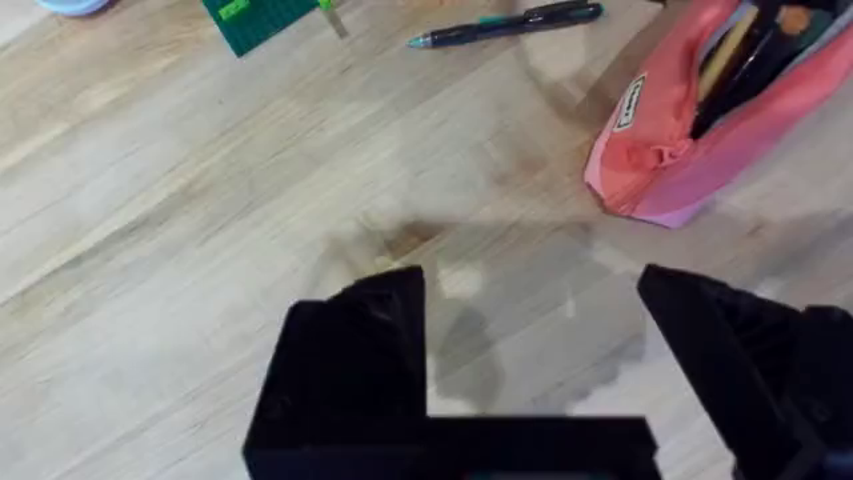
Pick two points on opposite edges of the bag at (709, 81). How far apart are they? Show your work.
True span ≈ 9.1 cm
Opposite edges: (667, 34), (767, 147)
Span in pixels = √((767 − 667)² + (147 − 34)²) = 151 px
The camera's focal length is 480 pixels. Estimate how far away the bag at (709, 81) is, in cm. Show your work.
Distance from the camera = focal length × true span ÷ span in pixels = 480 × 9.1 ÷ 151 = 28.9 cm
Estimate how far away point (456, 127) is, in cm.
36.8
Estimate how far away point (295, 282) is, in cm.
36.7
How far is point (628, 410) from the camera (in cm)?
34.8
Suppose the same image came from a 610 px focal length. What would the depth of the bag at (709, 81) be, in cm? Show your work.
Distance from the camera = focal length × true span ÷ span in pixels = 610 × 9.1 ÷ 151 = 36.8 cm
